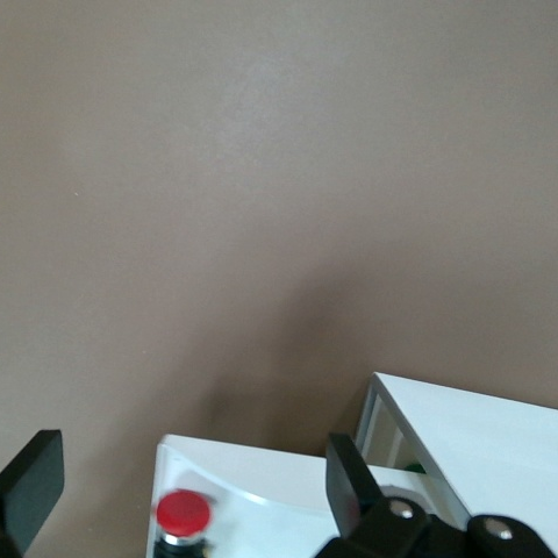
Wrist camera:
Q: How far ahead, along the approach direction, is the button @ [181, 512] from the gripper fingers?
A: 12.3 cm
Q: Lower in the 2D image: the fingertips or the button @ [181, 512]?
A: the button @ [181, 512]
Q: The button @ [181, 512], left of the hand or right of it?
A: left
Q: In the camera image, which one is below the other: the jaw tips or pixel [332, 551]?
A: pixel [332, 551]
